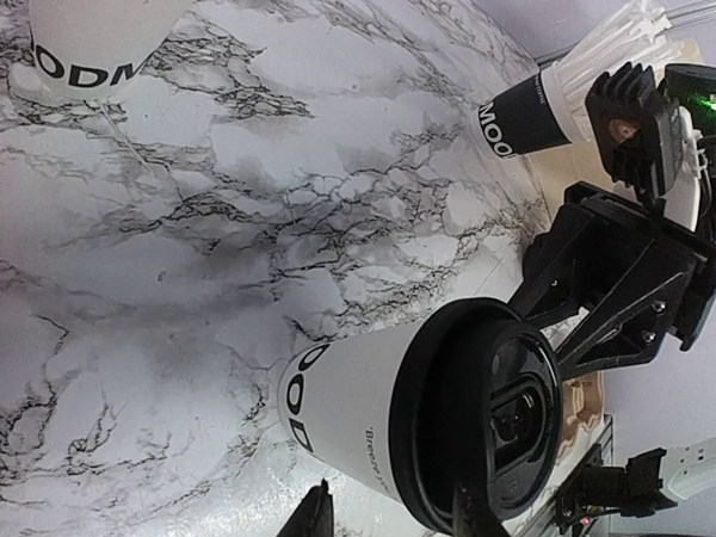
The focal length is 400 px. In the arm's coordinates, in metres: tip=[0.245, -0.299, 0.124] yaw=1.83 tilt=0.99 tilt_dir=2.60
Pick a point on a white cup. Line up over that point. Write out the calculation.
White cup: at (93, 44)
Where the gripper would land: (215, 440)
Offset right in the image ≈ -0.089 m
Offset up in the image ≈ 0.148 m
Image right, in the arm's axes = (cos(yaw), sin(yaw)) = (cos(1.83), sin(1.83)) = (-0.256, 0.967)
Image up, in the arm's axes = (-sin(yaw), cos(yaw)) = (-0.967, -0.256)
Move = offset right × image right + offset up × image up = -0.089 × (-0.256, 0.967) + 0.148 × (-0.967, -0.256) = (-0.120, -0.124) m
Target = tip + move = (0.245, -0.299) + (-0.120, -0.124) = (0.125, -0.423) m
Length of the move = √((-0.120)² + (-0.124)²) = 0.173 m
Lined up to begin with (within 0.02 m)? 0.173 ≥ 0.02, so no
